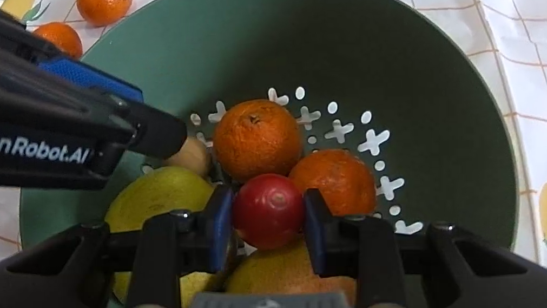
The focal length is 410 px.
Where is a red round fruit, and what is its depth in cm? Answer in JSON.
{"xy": [267, 205], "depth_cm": 13.4}
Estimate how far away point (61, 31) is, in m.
0.260
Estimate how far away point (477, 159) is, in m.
0.149
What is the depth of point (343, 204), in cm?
17.4
